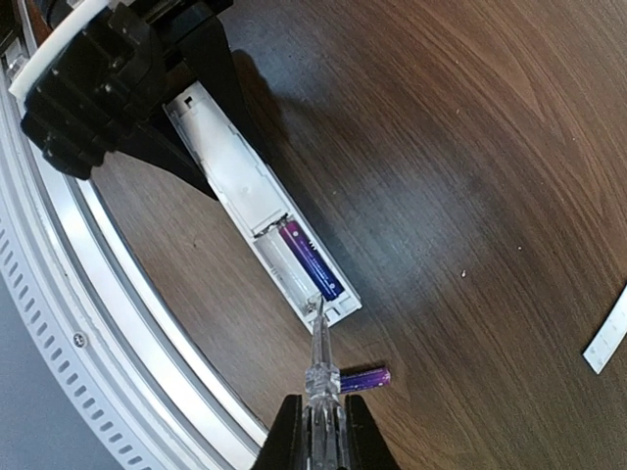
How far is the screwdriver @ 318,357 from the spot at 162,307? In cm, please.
12.2 centimeters
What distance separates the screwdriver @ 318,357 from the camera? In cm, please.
11.1 centimeters
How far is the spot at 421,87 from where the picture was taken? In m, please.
0.184 meters
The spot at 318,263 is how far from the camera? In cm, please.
16.1 centimeters
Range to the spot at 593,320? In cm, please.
17.8 centimeters
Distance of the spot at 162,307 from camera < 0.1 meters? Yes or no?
no
